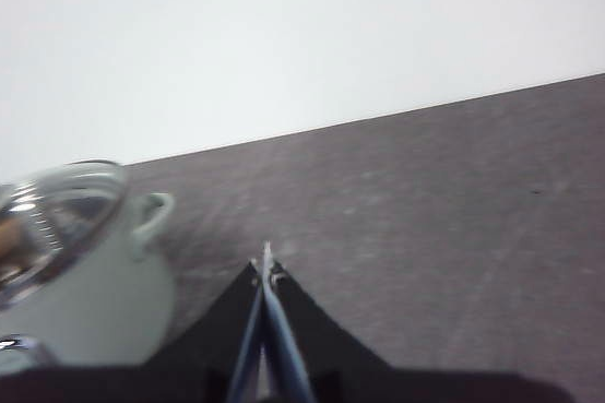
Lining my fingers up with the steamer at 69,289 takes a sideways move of 13.6 centimeters to the left.
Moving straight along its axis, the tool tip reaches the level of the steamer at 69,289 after 17.9 centimeters.
